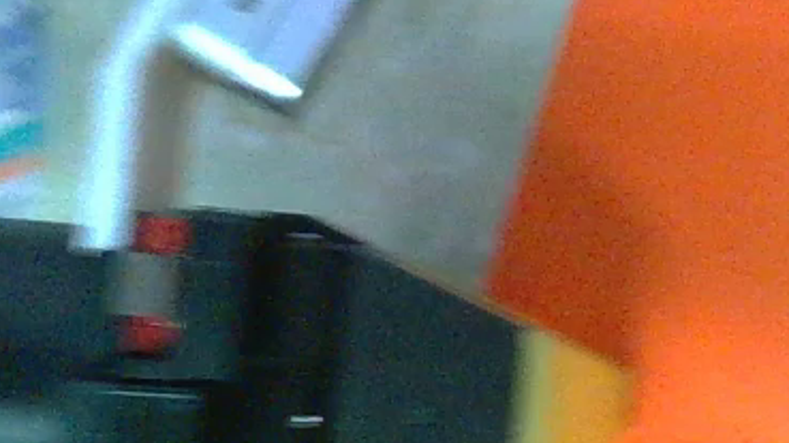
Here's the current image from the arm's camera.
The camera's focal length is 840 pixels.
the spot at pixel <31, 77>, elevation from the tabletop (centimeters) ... 0.0
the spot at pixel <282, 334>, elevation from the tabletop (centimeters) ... 6.8
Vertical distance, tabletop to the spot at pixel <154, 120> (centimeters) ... 8.6
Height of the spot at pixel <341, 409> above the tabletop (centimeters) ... 6.3
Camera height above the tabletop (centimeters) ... 16.9
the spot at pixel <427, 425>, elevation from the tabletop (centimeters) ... 5.2
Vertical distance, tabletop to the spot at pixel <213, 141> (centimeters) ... 0.0
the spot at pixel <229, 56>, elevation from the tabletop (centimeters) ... 8.1
